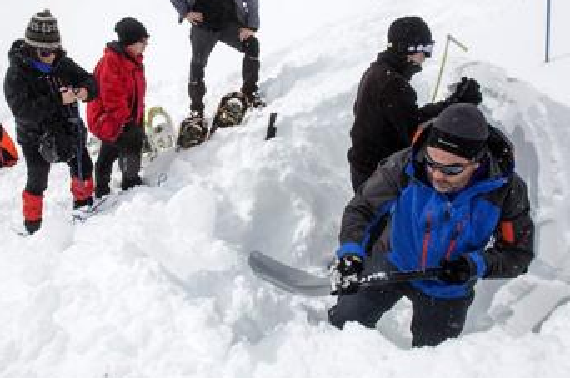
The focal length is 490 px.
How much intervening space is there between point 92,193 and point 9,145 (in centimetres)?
237

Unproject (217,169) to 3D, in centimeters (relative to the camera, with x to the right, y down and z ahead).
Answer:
(-70, -21, 500)

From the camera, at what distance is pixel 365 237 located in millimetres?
3299

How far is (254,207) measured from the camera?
4541 mm

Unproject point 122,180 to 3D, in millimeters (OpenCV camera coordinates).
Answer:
(-1720, -90, 5051)

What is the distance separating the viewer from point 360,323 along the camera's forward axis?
3433 mm

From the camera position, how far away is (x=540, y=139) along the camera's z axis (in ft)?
16.6

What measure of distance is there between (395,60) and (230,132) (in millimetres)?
2373

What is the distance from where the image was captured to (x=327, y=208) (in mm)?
5130

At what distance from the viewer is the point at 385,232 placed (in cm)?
351

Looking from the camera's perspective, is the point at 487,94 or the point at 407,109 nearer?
the point at 407,109

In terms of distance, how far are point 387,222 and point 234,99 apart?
3019 mm

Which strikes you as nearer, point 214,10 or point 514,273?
point 514,273

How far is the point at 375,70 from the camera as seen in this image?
3.64 m

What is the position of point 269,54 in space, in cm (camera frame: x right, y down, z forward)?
(-31, -258, 915)

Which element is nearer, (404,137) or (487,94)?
(404,137)

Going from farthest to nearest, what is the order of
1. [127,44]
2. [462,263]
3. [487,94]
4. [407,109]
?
[487,94]
[127,44]
[407,109]
[462,263]

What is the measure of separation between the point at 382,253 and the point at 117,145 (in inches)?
107

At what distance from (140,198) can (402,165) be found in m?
2.37

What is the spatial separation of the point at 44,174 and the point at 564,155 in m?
4.79

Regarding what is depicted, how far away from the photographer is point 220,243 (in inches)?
151

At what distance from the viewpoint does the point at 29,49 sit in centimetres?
382

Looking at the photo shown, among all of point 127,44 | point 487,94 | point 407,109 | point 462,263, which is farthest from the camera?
point 487,94
